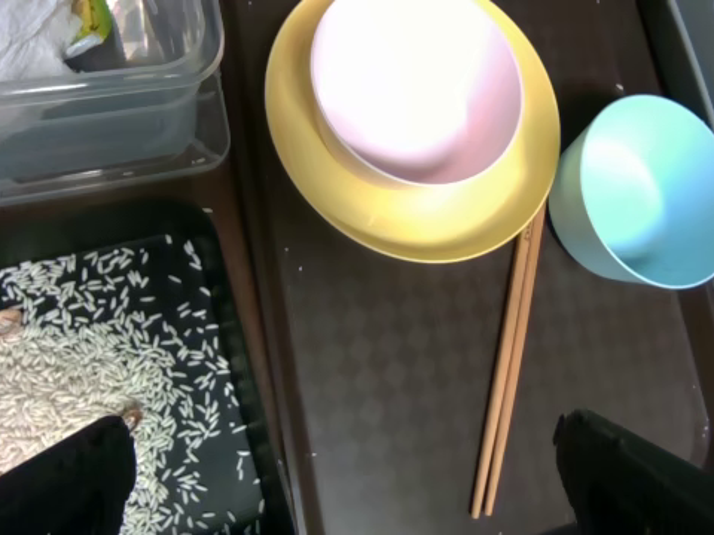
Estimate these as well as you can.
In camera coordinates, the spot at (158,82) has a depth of 17.0 centimeters.
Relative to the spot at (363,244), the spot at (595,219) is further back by 5.7 centimeters.
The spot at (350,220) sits 28.0 centimeters from the camera.
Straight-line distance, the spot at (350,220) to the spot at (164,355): 12.5 centimeters.
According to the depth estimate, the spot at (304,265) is 27.2 centimeters from the camera.
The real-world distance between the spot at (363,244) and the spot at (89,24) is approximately 17.8 centimeters.
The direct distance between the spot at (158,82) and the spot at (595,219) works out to 28.3 centimeters.
